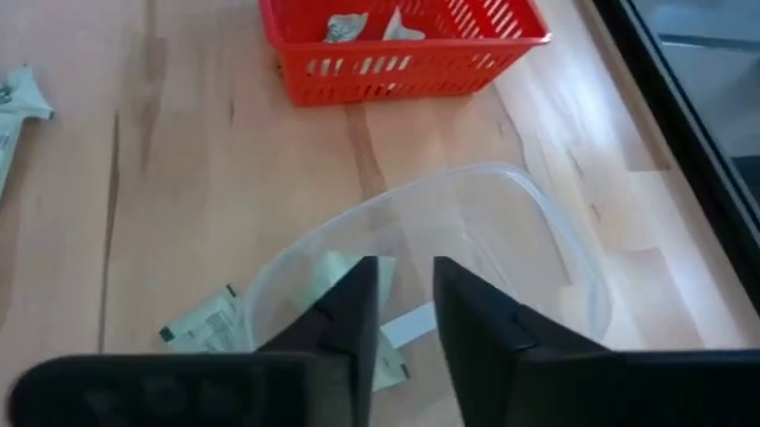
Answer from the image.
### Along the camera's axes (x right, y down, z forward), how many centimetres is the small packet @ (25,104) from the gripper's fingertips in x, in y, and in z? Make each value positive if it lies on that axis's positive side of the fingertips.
(-17.1, -6.7, 6.7)

